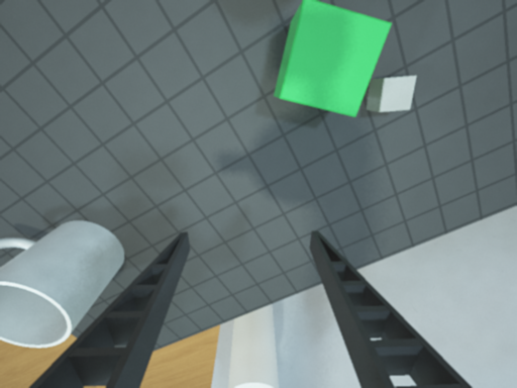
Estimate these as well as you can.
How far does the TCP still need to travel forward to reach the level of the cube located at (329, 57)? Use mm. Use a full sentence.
Measured along the approach axis, the fingertips are short of the cube located at (329, 57) by 65 millimetres.
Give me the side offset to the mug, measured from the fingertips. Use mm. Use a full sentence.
Measured left/right from the fingertips, the mug sits 168 millimetres left.
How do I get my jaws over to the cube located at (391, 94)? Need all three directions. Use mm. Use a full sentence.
In the tool frame, the cube located at (391, 94) is offset from the fingertips by 115 millimetres right, 71 millimetres up and 95 millimetres forward.
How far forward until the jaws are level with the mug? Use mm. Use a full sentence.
Along where the gripper points, the separation between its tips and the mug is 56 millimetres.
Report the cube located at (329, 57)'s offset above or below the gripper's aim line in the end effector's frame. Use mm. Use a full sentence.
In the wrist view, the vertical jog that puts the tool tip in line with the cube located at (329, 57) is 93 millimetres up.
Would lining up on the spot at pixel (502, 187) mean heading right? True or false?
true
